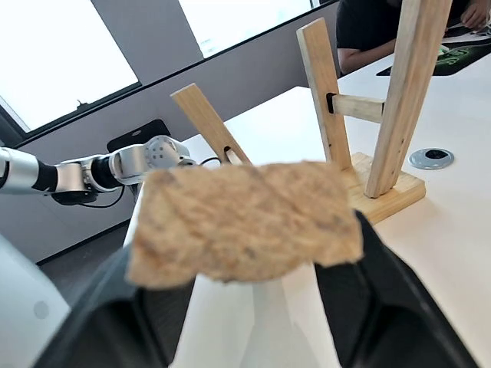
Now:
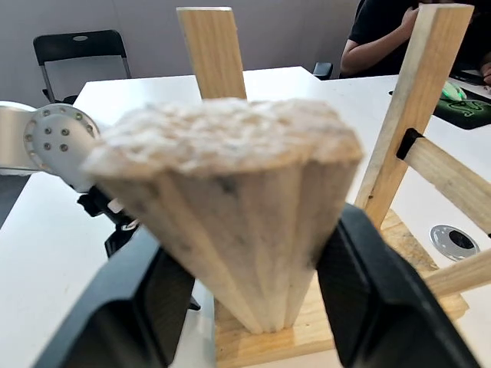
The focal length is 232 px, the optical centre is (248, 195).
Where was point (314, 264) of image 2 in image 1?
on the gripper
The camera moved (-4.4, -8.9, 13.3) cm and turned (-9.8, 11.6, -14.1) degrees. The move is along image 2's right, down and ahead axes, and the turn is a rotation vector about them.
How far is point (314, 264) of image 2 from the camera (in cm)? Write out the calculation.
Same point in image 1: it moves with the camera, so can't triangulate
Depth by eye ~ 7.7 cm
